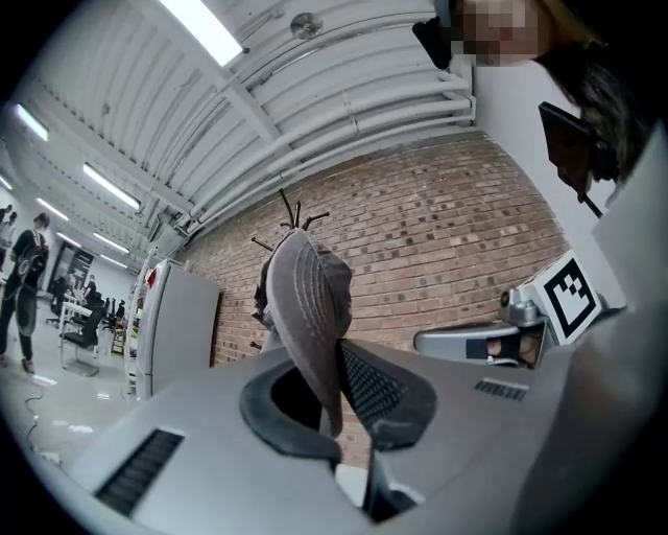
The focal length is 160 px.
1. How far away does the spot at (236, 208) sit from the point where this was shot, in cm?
193.7 centimeters.
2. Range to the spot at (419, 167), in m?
1.000 meters.
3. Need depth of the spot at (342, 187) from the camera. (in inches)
48.4 inches.
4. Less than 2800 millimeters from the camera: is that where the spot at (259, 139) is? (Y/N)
Y.
